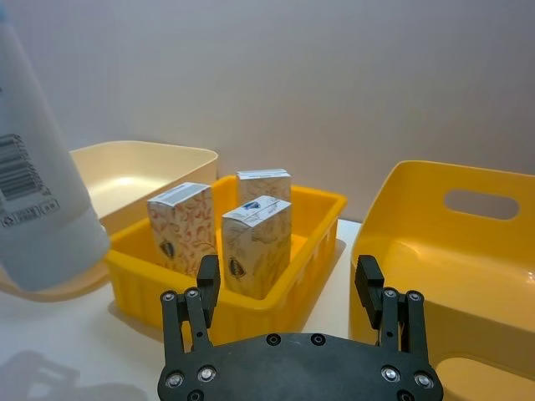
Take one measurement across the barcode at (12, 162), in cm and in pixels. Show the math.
True span: about 2.7 cm
Opposite edges: (4, 136), (23, 196)
Apparent span = sqrt((23 - 4)^2 + (196 - 136)^2) = 63 px
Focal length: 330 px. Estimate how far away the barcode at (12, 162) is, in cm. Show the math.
Depth = focal length * true span / apparent span = 330 * 2.7 / 63 = 14.1 cm
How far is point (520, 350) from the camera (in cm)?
15.5
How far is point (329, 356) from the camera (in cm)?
11.5
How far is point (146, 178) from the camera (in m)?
0.641
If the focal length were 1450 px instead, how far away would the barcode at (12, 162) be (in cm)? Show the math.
Depth = focal length * true span / apparent span = 1450 * 2.7 / 63 = 62.1 cm
